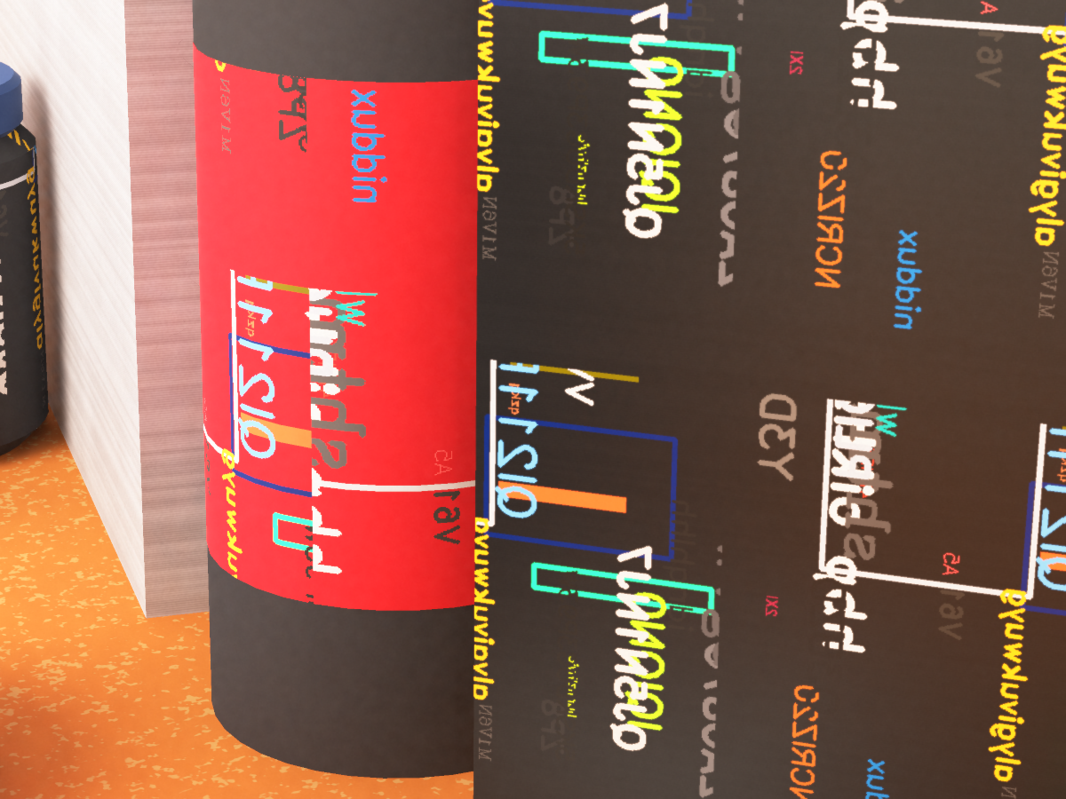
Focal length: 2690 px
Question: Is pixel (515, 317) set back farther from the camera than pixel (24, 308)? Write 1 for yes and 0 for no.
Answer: 0

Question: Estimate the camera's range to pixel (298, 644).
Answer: approximately 585 mm

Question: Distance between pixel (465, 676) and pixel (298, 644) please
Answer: approximately 37 mm

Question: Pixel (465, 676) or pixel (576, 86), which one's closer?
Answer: pixel (576, 86)

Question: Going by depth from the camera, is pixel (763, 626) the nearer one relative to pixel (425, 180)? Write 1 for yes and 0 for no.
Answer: 1

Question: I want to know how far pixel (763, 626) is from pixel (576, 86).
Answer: approximately 94 mm

